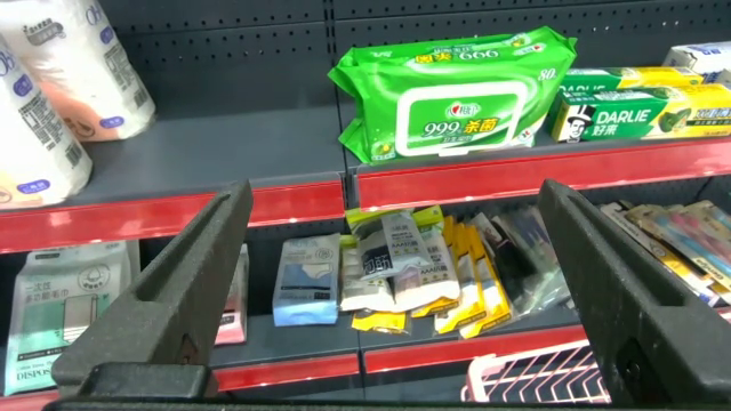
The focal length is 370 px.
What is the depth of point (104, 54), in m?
0.39
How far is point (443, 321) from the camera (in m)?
0.74
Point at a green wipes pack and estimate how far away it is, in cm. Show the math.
Pixel: (451, 97)
Endpoints: (358, 106), (559, 84)
Apparent span = √((559 - 358)² + (106 - 84)²) = 202 px
True span ≈ 18.8 cm
Depth = focal length · true span / apparent span = 370 · 18.8 / 202 = 34.4 cm
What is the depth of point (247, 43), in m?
0.55
